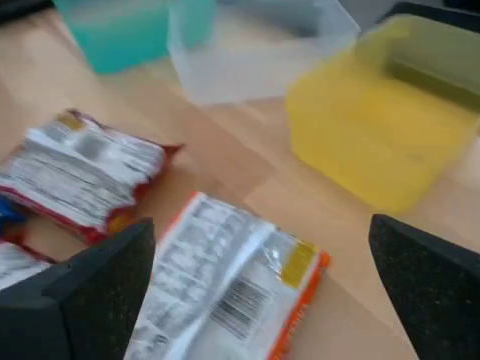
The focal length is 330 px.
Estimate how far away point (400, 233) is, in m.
0.09
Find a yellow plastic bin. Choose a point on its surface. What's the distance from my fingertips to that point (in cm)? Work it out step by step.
Where the fingertips would meet: pixel (265, 236), depth ≈ 10.9 cm
Yellow plastic bin: pixel (391, 105), depth ≈ 32.9 cm
Forward = object depth - fingertip depth = 32.9 - 10.9 = 22.0 cm
Right of the fingertips ≈ 15.0 cm
Down from the fingertips ≈ -9.6 cm
Distance = √(forward² + right² + down²) = √(22.0² + 15.0² + (-9.6)²) = 28.3 cm
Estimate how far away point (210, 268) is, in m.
0.19
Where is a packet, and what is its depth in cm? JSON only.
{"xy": [80, 171], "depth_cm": 26.3}
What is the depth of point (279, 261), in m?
0.20
